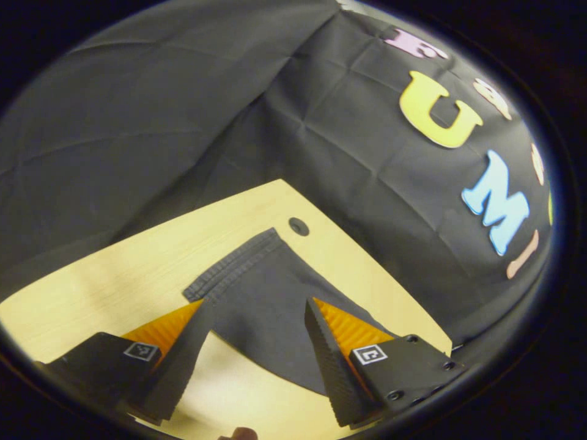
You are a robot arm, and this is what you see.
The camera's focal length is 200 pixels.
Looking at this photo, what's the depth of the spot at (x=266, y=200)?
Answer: That's 47.8 centimeters.
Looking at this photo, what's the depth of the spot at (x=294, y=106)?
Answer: That's 71.3 centimeters.
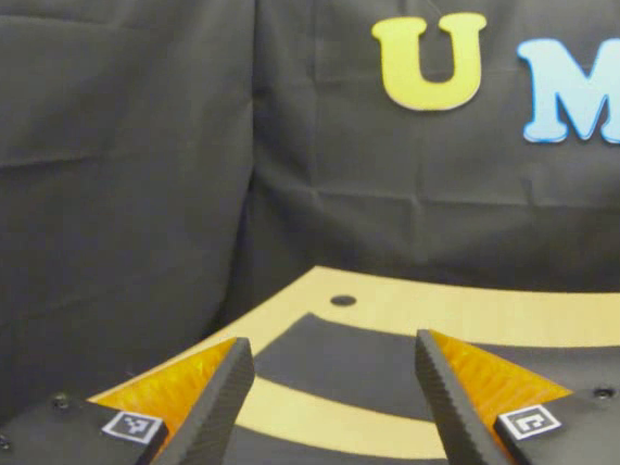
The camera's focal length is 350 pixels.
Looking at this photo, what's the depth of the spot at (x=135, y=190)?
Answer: That's 94.2 centimeters.
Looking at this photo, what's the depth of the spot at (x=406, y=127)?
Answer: That's 94.3 centimeters.
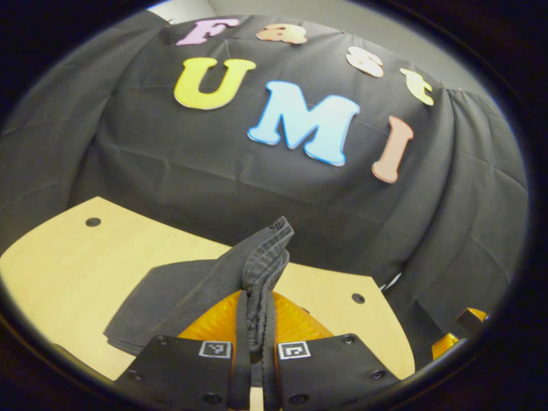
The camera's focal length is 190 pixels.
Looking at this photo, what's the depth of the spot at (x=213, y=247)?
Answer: That's 51.9 centimeters.
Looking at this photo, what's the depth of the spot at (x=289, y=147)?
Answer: That's 65.7 centimeters.
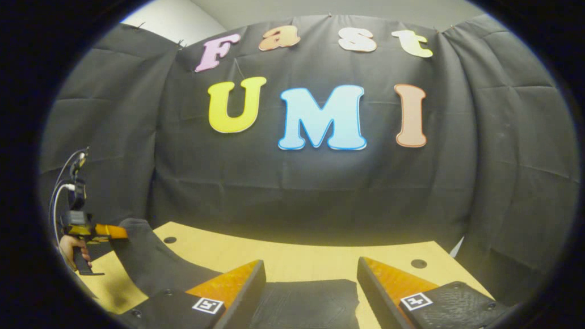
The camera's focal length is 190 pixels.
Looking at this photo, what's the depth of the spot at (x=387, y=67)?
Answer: That's 66.9 centimeters.
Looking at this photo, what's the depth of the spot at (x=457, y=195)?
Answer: That's 58.8 centimeters.
